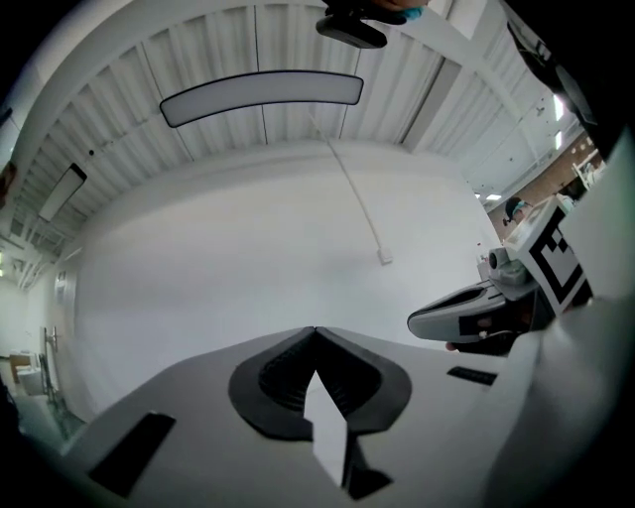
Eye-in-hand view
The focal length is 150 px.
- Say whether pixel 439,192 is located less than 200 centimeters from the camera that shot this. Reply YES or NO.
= YES
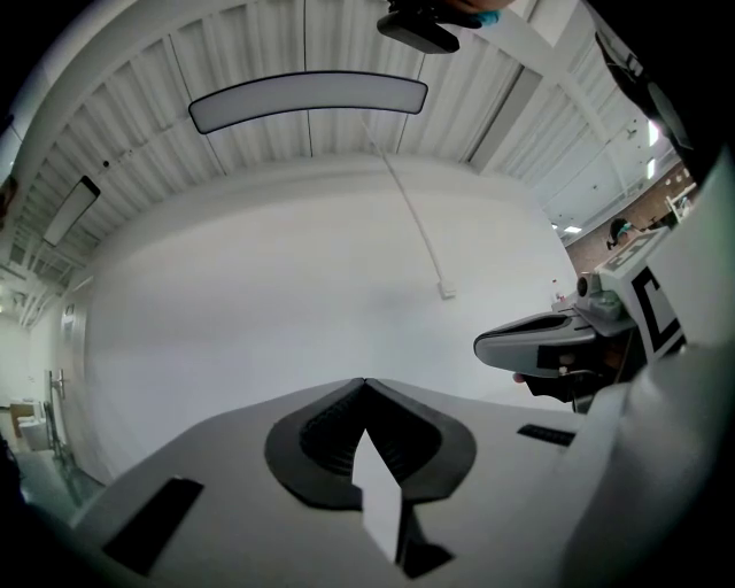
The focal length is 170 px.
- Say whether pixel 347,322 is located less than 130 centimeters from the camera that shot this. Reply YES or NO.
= YES
